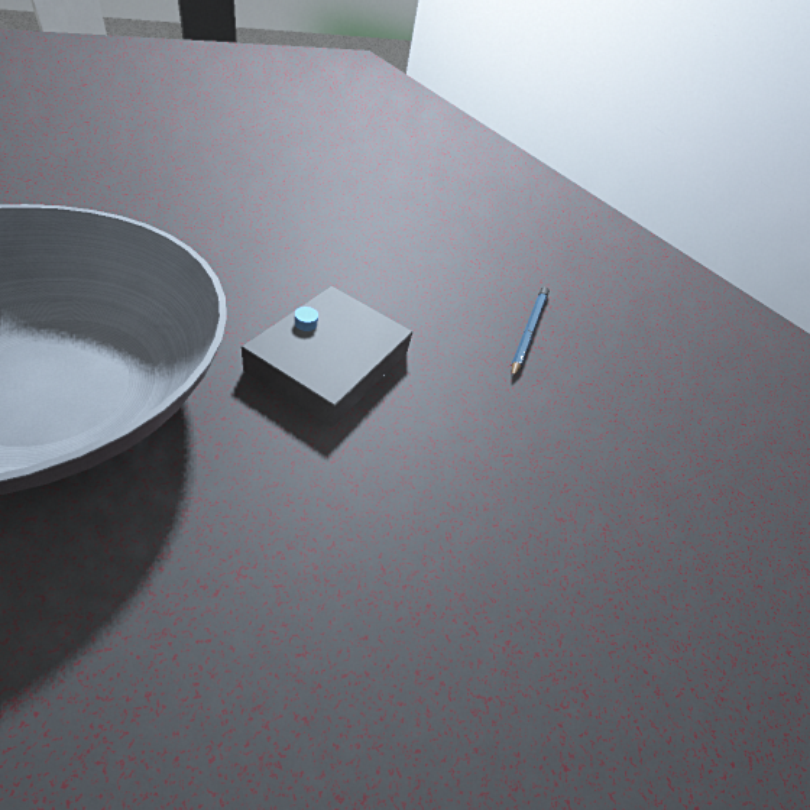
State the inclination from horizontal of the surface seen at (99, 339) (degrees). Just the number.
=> 6
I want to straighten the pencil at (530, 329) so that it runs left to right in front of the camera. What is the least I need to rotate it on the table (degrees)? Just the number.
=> 67
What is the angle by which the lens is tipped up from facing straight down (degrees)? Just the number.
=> 42
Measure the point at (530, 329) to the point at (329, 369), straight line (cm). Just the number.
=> 16
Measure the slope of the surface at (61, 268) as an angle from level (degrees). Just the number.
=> 52
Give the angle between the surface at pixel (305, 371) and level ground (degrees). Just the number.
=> 0
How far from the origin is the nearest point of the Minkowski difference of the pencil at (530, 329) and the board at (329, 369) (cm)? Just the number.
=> 7
